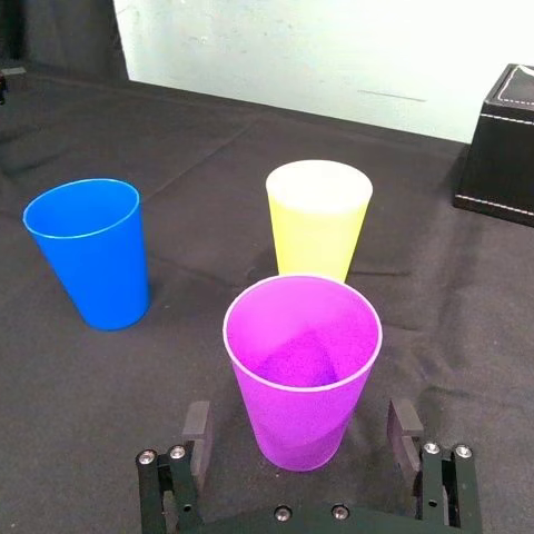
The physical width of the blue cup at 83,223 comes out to 5.3 centimeters.
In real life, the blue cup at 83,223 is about 9.2 centimeters long.
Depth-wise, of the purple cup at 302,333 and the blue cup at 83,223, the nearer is the purple cup.
